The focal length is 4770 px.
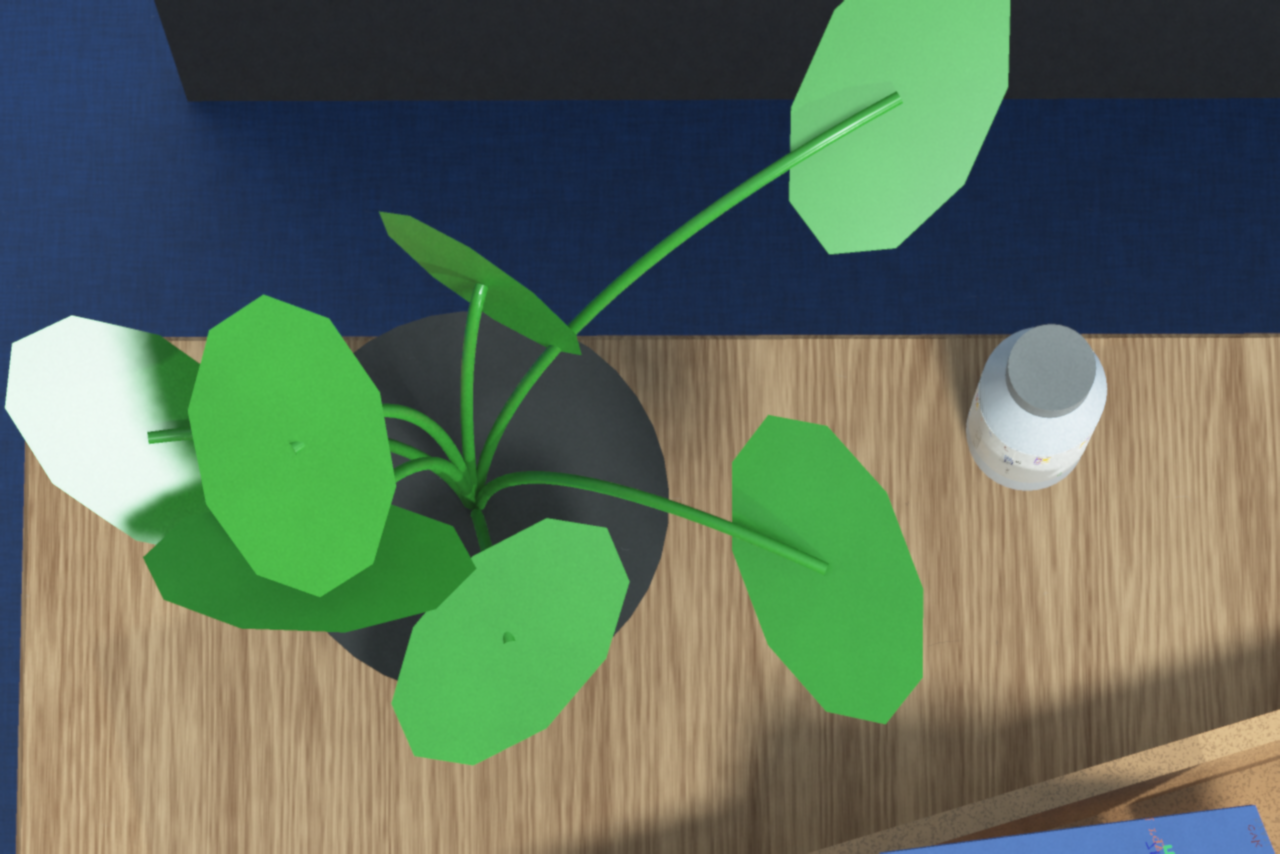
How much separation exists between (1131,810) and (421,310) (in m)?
0.84

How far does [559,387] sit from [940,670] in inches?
7.71

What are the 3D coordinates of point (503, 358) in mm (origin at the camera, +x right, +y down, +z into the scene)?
(-46, -23, 1611)

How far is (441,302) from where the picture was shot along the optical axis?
2.46 meters

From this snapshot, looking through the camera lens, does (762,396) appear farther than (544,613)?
Yes

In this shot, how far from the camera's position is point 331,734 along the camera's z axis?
5.591 ft

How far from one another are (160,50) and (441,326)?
0.91 metres

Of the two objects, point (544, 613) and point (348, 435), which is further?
point (544, 613)

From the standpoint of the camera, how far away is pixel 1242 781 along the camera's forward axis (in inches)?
66.87

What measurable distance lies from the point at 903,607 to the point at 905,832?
215 mm

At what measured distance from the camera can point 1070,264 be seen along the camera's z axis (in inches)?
97.22

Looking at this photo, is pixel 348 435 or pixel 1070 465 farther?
pixel 1070 465

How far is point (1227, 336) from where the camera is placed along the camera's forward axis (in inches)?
68.31

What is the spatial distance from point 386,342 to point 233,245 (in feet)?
2.85

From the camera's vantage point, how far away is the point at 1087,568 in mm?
1717

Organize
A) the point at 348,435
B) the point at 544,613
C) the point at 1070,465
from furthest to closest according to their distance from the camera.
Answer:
the point at 1070,465 → the point at 544,613 → the point at 348,435

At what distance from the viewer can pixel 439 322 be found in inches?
63.52

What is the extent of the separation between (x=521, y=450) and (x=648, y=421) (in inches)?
1.73

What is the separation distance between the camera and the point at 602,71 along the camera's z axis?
7.985 feet

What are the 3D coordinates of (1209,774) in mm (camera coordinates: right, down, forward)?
(200, 122, 1676)

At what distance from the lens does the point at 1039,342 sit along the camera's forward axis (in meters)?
1.62

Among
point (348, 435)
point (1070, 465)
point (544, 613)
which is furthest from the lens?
point (1070, 465)

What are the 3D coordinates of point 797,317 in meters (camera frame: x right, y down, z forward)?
(0.081, -0.057, 2.463)
